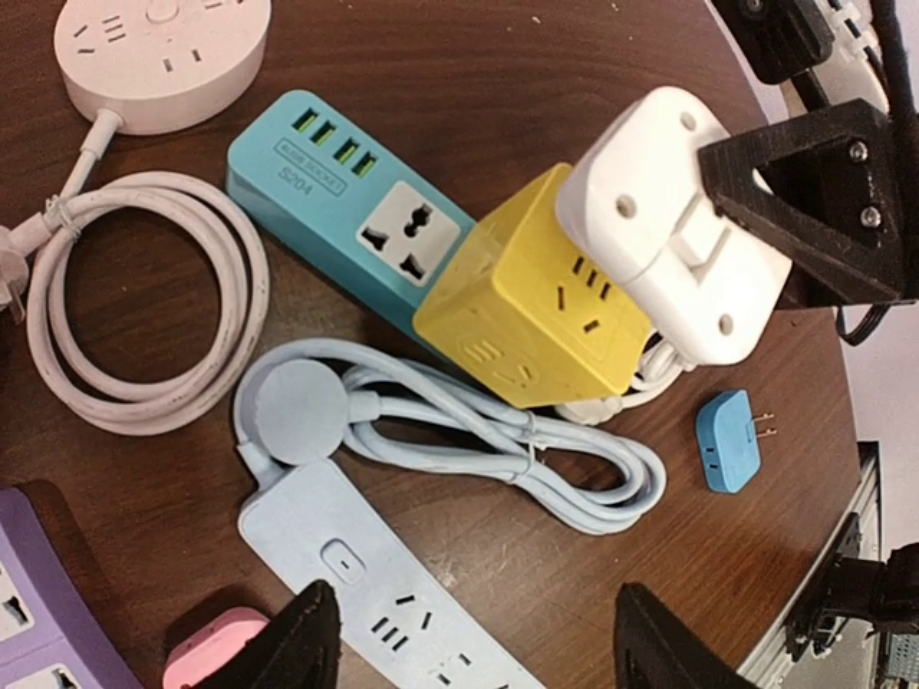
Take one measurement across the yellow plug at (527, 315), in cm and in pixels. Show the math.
True size ~ 7.2 cm
Opposite edges: (480, 223), (571, 401)
Size in the image = sqrt((571 - 480)**2 + (401 - 223)**2) = 200 px
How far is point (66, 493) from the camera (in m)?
0.138
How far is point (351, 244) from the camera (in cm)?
17.4
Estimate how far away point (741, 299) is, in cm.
11.1
